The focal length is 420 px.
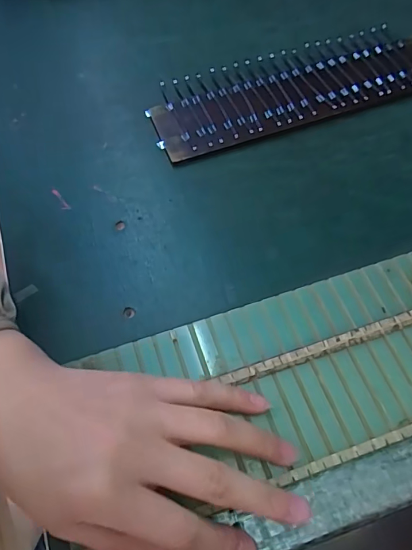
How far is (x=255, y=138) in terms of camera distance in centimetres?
34.2

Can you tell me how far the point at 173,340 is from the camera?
10.43 inches

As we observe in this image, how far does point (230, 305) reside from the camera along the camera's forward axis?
0.906 feet

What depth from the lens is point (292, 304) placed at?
27.7cm

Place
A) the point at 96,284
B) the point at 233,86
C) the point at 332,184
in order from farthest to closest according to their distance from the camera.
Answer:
the point at 233,86
the point at 332,184
the point at 96,284

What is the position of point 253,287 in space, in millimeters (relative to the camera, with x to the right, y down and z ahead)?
(31, 8, 282)

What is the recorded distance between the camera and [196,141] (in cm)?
33.7

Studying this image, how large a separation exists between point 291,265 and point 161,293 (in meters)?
0.09

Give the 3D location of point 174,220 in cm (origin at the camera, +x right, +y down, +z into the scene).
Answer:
(-2.3, -4.1, 31.0)

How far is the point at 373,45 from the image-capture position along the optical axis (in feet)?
1.29

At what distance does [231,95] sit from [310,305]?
7.88 inches

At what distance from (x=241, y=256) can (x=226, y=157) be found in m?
0.09

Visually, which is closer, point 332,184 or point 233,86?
point 332,184

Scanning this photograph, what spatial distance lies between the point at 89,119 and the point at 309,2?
262 mm

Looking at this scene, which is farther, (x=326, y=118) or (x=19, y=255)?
(x=326, y=118)

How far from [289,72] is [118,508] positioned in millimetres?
356

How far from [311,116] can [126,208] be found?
0.566 ft

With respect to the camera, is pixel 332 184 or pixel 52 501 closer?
pixel 52 501

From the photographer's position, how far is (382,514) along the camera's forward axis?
0.23 metres

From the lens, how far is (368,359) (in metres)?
0.26

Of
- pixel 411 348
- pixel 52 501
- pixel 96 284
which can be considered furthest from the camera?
pixel 96 284

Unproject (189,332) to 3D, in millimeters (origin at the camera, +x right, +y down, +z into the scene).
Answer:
(-10, 36, 268)

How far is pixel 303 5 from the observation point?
424 millimetres
